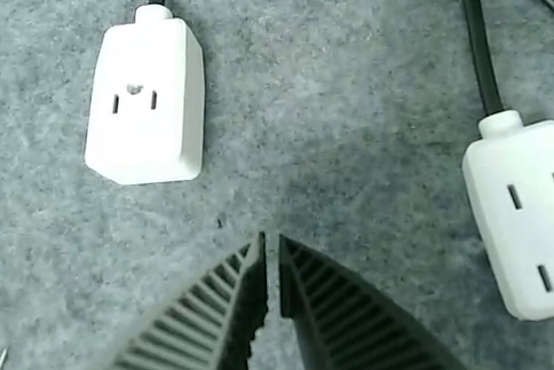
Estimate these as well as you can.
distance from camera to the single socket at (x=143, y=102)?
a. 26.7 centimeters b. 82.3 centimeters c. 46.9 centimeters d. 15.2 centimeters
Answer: d. 15.2 centimeters
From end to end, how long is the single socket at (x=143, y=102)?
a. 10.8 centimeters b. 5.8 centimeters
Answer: b. 5.8 centimeters
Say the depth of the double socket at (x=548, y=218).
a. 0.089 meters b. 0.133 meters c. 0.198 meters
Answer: b. 0.133 meters
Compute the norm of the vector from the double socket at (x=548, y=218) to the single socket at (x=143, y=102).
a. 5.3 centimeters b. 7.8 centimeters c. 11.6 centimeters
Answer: c. 11.6 centimeters
